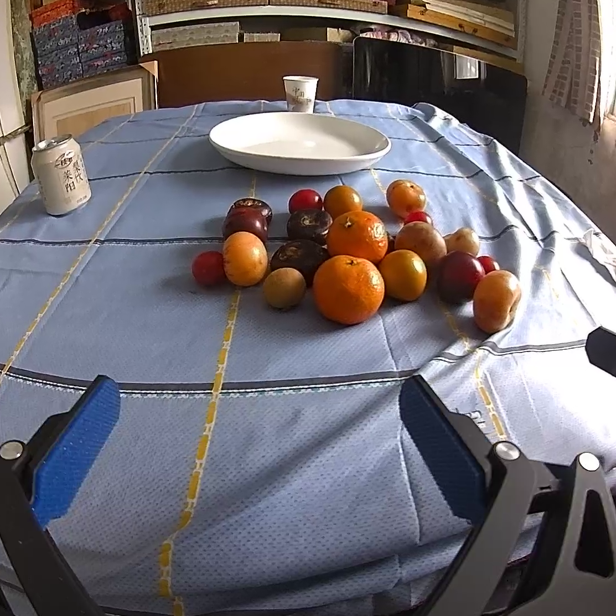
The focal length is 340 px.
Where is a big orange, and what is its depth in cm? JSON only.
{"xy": [349, 290], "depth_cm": 20.4}
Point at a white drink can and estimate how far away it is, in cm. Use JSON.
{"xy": [61, 175], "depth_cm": 33.6}
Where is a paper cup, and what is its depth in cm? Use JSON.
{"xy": [300, 93], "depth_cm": 61.9}
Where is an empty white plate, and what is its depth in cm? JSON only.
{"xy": [299, 143], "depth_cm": 51.0}
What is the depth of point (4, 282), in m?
0.27
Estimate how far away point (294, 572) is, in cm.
9.3
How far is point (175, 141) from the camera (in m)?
0.55
